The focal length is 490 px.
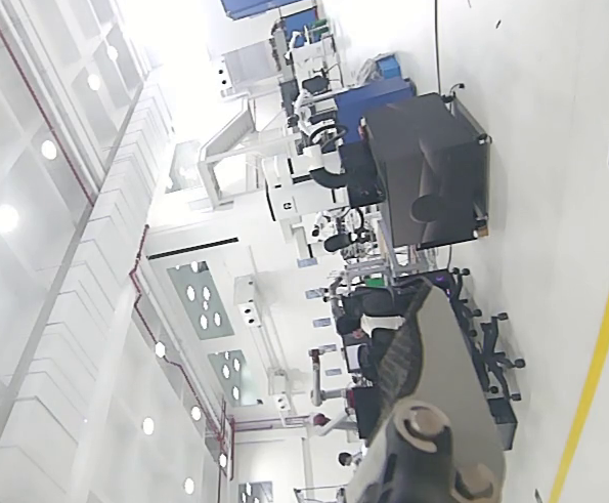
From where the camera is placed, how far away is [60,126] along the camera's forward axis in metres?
5.887

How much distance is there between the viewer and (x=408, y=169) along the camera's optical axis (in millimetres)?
3202

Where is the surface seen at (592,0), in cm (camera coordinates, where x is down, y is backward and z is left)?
(-80.4, -181.8, -91.1)

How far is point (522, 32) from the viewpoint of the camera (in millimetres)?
2407

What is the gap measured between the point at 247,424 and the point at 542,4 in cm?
733.5

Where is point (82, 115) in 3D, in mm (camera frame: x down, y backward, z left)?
(-1921, -6338, 3012)

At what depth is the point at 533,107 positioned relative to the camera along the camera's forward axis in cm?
246.2

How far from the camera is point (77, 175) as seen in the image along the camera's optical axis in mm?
6116

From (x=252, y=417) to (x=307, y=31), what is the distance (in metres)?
5.791

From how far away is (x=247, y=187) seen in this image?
6.569 meters

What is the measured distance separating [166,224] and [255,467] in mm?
4149

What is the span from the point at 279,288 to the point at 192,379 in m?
2.133

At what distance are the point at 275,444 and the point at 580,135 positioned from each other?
274.85 inches

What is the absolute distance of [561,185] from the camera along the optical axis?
2371 millimetres

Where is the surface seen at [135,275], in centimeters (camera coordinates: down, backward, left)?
(33.1, -668.4, 235.3)

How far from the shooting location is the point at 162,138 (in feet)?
24.966

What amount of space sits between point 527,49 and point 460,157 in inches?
32.34

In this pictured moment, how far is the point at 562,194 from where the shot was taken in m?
2.389
